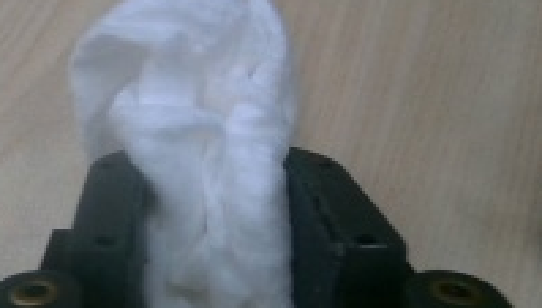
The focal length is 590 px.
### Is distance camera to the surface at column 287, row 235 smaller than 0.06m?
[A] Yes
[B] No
B

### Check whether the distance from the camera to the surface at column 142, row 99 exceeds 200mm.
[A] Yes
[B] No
B

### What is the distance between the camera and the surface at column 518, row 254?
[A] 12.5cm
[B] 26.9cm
A

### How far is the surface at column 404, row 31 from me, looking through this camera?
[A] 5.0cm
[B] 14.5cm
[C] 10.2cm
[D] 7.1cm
B

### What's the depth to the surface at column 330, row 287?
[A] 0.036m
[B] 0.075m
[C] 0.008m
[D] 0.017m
B

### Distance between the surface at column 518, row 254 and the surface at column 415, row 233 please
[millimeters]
20mm

